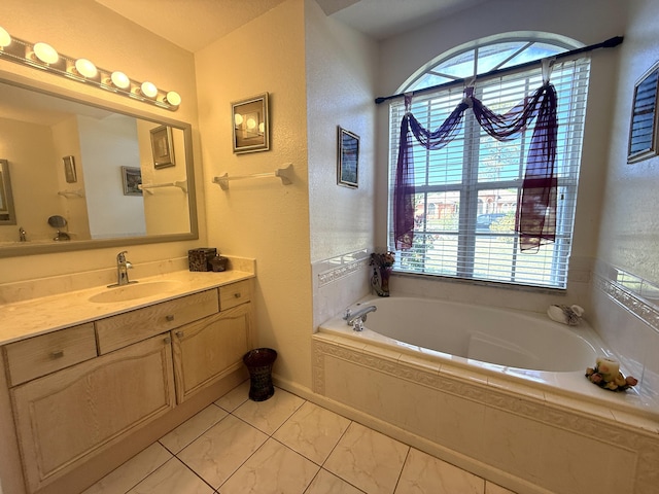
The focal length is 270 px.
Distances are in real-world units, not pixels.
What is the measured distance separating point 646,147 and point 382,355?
5.10 ft

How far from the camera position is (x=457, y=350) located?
6.83 ft

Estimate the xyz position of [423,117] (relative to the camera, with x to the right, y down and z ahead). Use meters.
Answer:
(0.77, -1.05, 2.18)

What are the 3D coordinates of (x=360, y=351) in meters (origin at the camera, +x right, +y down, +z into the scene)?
(0.18, 0.60, 1.54)

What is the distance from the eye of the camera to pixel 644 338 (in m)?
1.14

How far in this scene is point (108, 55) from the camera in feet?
5.18

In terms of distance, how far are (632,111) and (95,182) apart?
290 cm

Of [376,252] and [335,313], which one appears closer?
[335,313]

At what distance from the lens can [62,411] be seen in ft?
3.52

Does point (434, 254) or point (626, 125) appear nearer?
point (626, 125)

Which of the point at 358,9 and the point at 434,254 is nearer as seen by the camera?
the point at 358,9

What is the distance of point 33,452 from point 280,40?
224 centimetres

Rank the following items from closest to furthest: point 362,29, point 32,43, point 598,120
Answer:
point 32,43 < point 598,120 < point 362,29

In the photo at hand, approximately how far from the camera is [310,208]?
1.64m

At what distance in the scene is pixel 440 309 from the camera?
2.19 metres

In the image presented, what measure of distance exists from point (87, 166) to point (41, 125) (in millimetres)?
241

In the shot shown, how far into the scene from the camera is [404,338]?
225 cm

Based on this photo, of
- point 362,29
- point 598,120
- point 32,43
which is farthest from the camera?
point 362,29

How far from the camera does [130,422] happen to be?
4.21 ft

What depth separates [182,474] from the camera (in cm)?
127

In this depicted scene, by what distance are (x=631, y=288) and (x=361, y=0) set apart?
2137 mm

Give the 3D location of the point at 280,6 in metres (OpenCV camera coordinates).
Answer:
(-0.29, -1.41, 1.56)

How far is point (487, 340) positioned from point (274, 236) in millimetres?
1716
